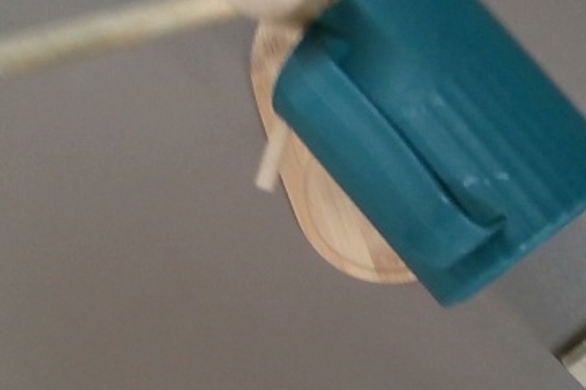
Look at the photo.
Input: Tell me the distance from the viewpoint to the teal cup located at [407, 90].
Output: about 18.1 cm
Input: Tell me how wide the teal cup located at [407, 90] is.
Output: about 9.3 cm
